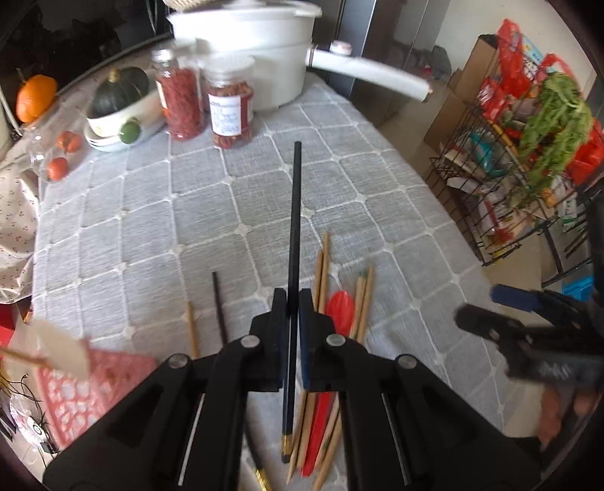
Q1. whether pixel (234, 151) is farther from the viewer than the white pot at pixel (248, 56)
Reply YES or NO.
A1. YES.

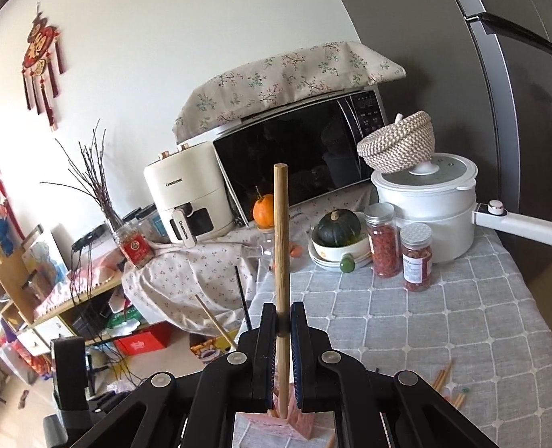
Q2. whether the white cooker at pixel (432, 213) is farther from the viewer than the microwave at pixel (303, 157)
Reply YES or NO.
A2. NO.

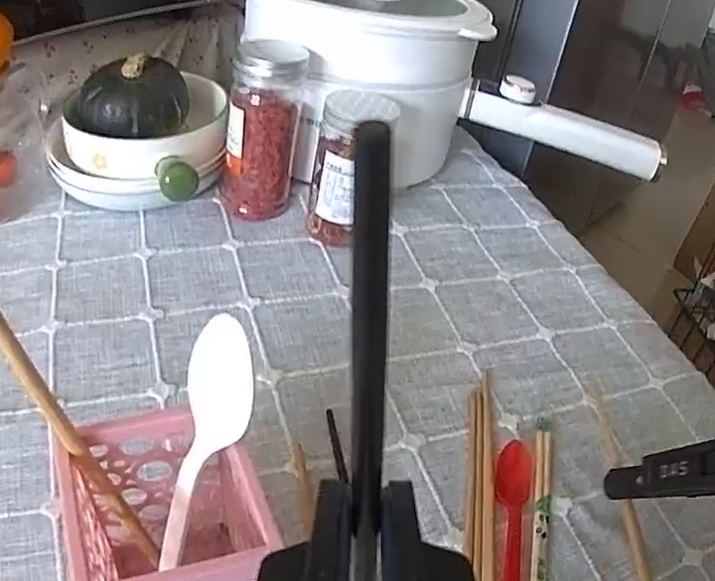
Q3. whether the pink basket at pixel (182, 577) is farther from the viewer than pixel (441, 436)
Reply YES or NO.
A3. NO.

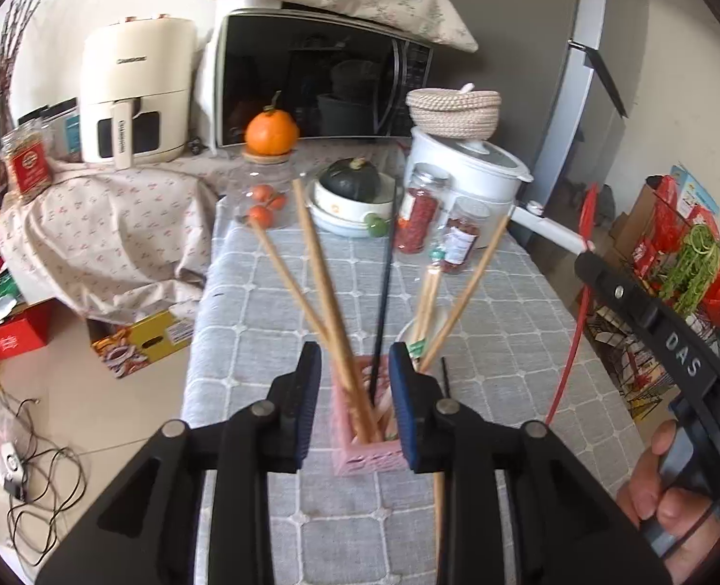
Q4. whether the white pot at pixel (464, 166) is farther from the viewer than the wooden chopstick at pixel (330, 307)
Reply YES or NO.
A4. YES.

